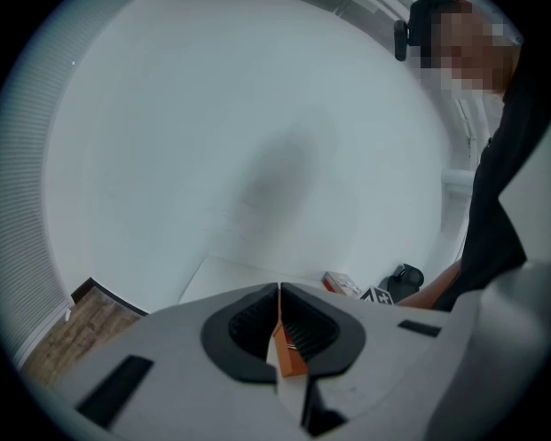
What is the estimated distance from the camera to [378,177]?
0.60m

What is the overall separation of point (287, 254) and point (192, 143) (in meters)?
0.65

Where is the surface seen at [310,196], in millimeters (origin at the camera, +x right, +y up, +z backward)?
(154, 107, -578)

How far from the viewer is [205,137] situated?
0.44 meters

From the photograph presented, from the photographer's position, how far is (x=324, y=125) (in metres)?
0.50

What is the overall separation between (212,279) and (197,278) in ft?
0.19

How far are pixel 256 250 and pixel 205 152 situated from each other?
0.48 meters

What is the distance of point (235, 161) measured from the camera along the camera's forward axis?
493mm

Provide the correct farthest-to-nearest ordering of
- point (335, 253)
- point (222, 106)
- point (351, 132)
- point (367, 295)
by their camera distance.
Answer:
point (335, 253), point (351, 132), point (222, 106), point (367, 295)

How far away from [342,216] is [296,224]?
246 mm

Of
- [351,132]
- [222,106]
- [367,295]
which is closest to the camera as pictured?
[367,295]

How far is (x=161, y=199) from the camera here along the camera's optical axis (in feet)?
1.56

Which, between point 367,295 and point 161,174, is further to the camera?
point 161,174

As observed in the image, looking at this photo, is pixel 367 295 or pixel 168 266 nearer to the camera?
pixel 367 295

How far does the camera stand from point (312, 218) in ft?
2.00

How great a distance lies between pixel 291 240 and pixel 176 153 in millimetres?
632

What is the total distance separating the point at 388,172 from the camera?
0.60m

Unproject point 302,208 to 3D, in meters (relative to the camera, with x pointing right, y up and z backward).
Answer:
(0.119, 0.056, -0.588)

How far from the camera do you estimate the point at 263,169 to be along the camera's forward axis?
51.8cm

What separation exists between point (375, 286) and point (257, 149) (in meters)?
1.25

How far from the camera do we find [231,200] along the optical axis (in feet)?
1.75

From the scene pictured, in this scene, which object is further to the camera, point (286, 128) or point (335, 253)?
point (335, 253)

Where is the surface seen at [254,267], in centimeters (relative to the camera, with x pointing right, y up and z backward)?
(-10.6, -23.4, -64.0)
